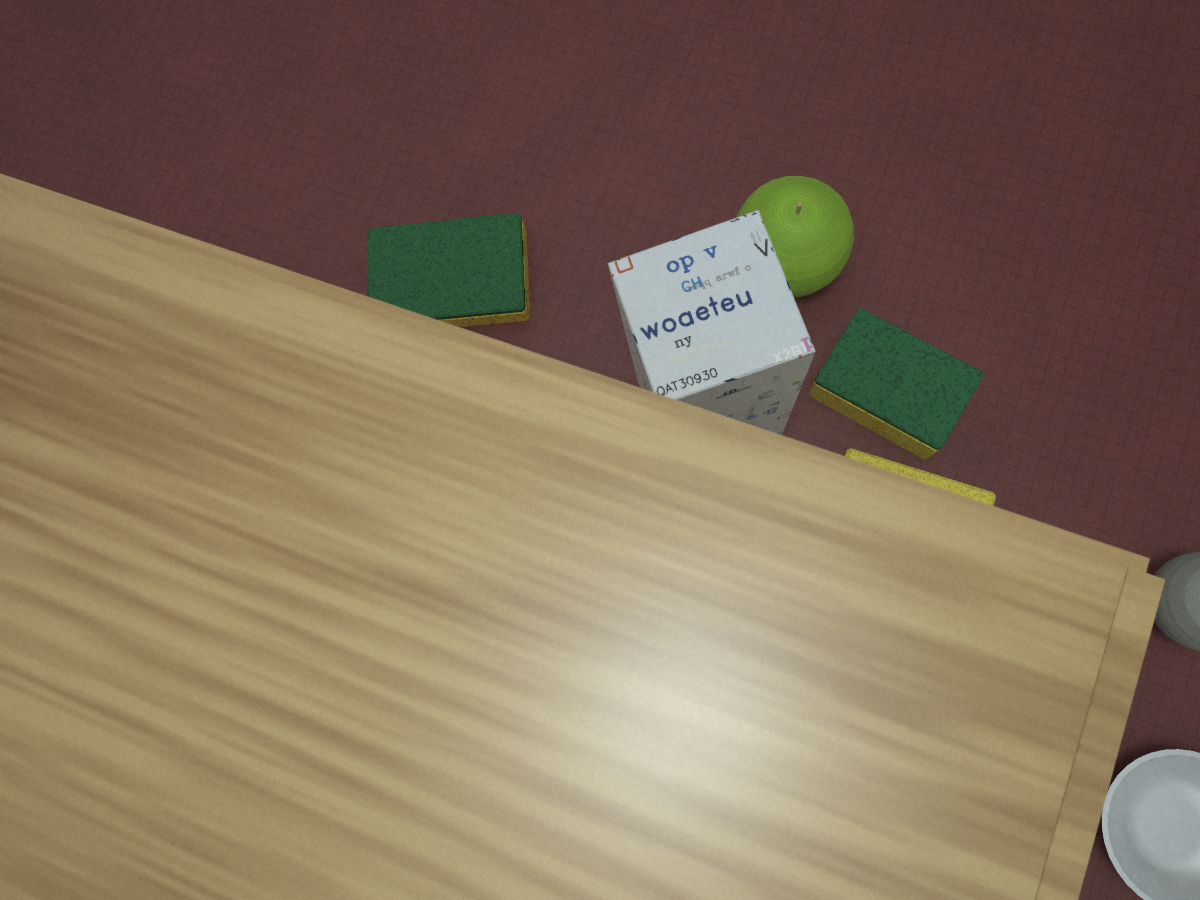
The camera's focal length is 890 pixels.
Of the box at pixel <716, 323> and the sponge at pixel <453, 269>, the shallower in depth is the box.
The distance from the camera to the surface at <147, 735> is 216mm.
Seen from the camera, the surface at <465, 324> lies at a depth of 625mm.
